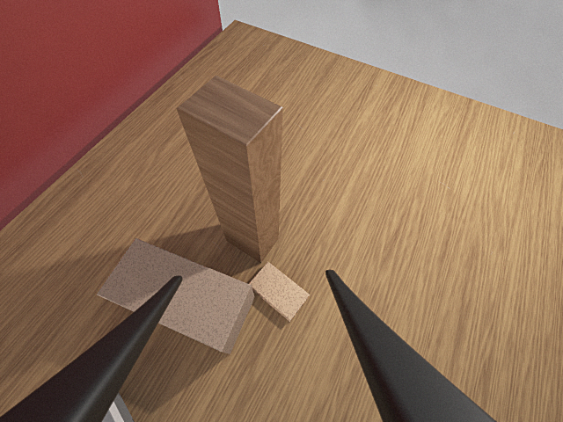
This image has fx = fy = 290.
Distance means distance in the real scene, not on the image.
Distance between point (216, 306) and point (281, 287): 0.090 m
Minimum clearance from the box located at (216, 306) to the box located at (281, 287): 0.005 m
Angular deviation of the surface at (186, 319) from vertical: 90°
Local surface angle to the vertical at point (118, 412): 0°
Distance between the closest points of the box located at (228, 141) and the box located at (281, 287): 0.008 m
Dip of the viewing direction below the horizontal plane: 62°
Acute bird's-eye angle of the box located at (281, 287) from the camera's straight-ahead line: 54°
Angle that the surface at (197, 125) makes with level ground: 89°
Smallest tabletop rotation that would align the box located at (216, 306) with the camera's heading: 71°
